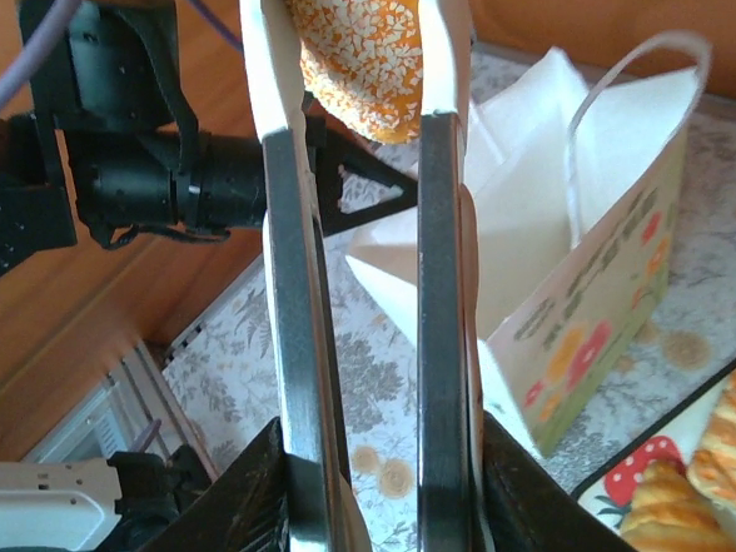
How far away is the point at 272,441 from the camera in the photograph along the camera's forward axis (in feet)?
0.282

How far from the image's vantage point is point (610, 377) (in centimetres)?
46.3

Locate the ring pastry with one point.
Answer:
[348, 63]

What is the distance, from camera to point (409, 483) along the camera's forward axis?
49.3 centimetres

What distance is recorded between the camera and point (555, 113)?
352 mm

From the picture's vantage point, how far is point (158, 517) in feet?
1.498

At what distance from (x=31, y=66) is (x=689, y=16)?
2.088ft

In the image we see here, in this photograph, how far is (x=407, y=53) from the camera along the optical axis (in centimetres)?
11.5

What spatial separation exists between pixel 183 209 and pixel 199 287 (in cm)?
54.3

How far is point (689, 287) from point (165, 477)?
0.553 meters

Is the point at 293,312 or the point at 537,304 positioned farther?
the point at 537,304

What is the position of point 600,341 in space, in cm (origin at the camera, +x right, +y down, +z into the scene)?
(19.1, 5.3, 39.8)

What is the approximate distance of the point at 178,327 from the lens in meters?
0.802

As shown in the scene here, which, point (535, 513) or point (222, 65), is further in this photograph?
point (222, 65)

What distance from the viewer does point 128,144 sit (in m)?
0.256

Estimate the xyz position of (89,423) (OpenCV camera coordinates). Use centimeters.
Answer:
(-42.1, 22.3, 73.2)

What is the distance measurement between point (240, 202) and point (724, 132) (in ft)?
1.806

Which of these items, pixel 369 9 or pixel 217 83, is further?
pixel 217 83
